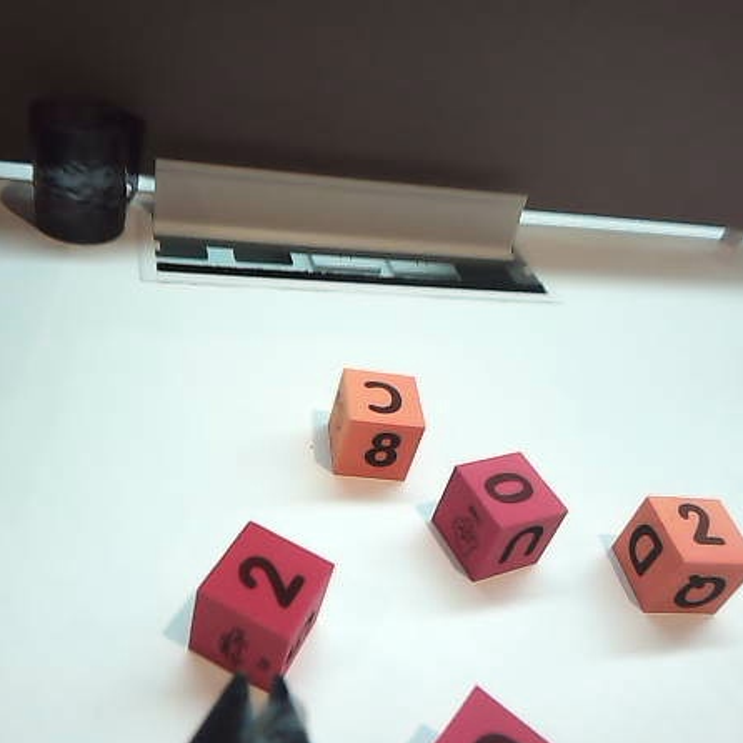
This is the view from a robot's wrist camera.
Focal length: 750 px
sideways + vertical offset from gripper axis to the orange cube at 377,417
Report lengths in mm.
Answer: Right 35 millimetres, then down 158 millimetres
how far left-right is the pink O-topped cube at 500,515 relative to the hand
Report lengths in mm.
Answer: Right 103 millimetres
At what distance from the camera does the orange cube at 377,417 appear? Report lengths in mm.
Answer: ~471 millimetres
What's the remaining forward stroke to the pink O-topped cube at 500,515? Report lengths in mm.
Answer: ~280 millimetres
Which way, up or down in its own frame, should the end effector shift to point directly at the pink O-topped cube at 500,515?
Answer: Down
